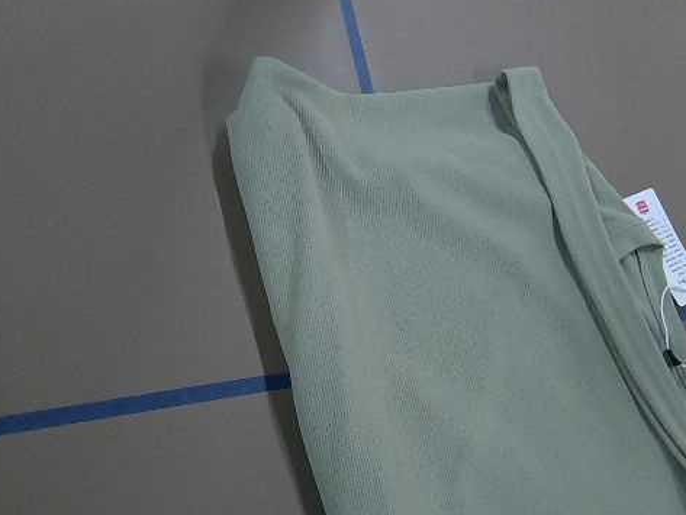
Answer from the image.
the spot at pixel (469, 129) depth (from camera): 53.1 cm
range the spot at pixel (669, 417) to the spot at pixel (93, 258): 41.2 cm
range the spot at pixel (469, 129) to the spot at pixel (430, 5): 11.9 cm
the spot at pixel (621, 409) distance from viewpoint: 47.9 cm
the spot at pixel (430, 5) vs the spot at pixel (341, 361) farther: the spot at pixel (430, 5)
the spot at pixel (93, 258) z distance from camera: 41.2 cm
